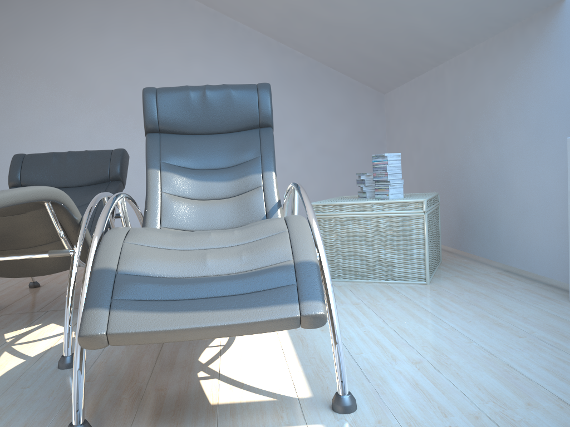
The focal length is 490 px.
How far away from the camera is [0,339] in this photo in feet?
7.73

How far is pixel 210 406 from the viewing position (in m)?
1.53

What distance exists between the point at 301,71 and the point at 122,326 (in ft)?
14.5

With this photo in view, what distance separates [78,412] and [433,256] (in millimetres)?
2452

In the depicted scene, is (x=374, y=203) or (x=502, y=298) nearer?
(x=502, y=298)

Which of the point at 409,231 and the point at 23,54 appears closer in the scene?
the point at 409,231

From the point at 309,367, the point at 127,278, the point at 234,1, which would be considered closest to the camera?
the point at 127,278

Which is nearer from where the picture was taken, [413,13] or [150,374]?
[150,374]

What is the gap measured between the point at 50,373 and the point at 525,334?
73.8 inches

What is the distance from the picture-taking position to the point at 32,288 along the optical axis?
352 cm

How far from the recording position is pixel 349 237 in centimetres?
311

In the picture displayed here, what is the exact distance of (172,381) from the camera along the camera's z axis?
5.70 ft

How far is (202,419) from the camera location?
145 cm

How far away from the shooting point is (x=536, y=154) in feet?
9.17

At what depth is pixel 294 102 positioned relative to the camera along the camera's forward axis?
5.23 metres

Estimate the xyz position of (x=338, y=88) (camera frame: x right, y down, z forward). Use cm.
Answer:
(57, -133, 527)

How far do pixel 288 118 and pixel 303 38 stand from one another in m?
0.85

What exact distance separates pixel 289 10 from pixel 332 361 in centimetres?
329

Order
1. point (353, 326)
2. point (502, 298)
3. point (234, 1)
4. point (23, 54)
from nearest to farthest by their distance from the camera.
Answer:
point (353, 326), point (502, 298), point (234, 1), point (23, 54)

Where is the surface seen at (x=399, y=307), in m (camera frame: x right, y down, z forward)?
(0.58, 0.48, 2.49)

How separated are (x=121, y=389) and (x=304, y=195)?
96 cm

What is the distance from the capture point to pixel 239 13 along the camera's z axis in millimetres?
4847

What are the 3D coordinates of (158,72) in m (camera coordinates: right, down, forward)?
(-1.29, -1.44, 5.05)
